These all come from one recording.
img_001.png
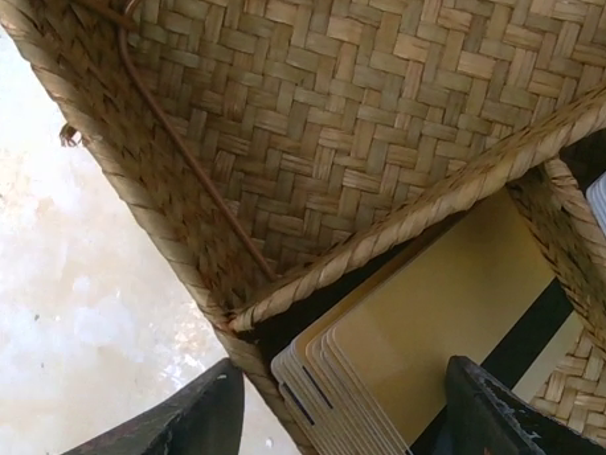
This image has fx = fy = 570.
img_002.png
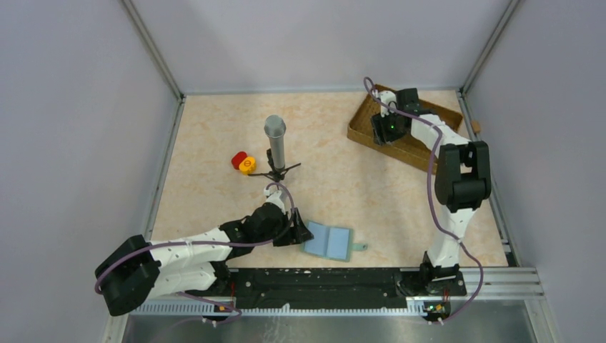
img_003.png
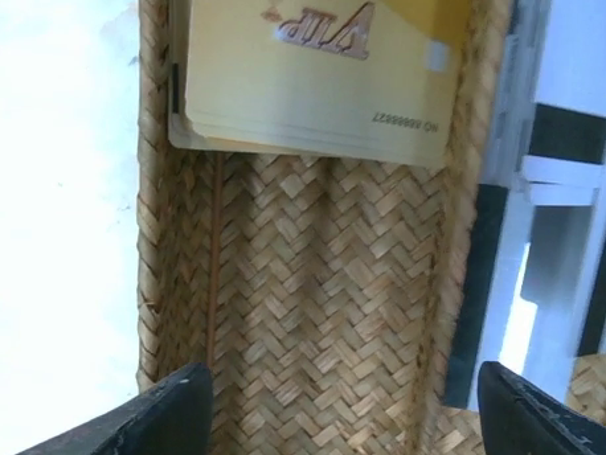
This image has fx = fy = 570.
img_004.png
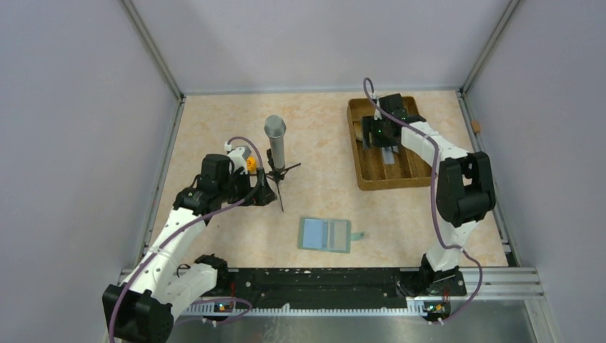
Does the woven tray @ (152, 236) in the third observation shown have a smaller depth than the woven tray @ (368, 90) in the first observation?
Yes
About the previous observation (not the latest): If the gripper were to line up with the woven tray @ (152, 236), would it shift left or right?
Left
